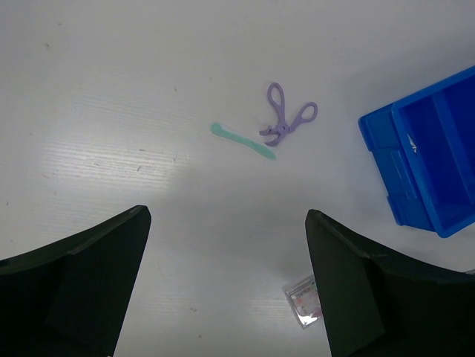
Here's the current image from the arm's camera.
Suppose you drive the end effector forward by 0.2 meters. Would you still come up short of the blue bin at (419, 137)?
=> yes
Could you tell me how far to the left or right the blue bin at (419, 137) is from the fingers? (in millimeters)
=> right by 299 millimeters
